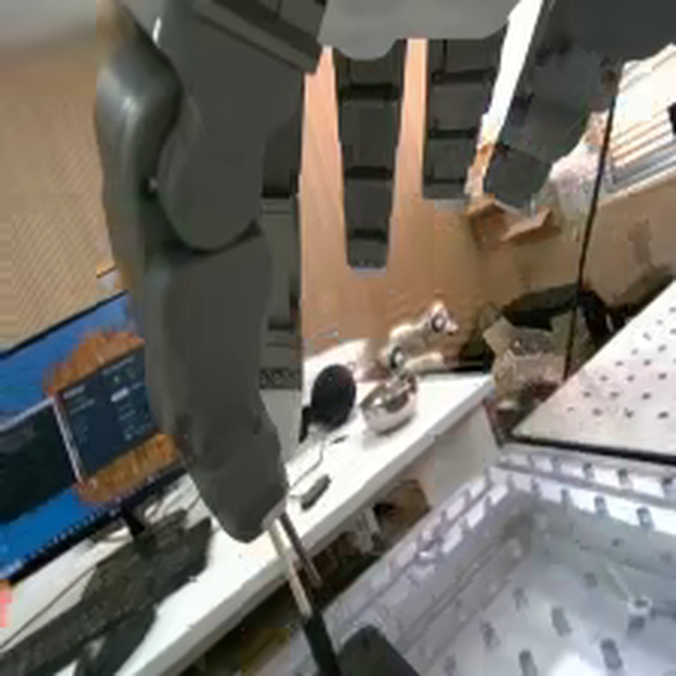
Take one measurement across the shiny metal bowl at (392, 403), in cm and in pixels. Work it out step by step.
Physical span: about 9.8 cm
Edges: (365, 420), (414, 390)
Span in pixels = sqrt((414 - 365)^2 + (420 - 390)^2) = 57 px
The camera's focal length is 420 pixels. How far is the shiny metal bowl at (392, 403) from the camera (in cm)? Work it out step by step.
Distance from the camera = focal length * physical span / span in pixels = 420 * 9.8 / 57 = 72.2 cm
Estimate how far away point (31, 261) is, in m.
2.238
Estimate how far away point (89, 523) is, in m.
0.808
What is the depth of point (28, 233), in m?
2.247
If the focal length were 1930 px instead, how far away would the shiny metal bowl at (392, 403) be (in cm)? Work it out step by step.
Distance from the camera = focal length * physical span / span in pixels = 1930 * 9.8 / 57 = 331.8 cm
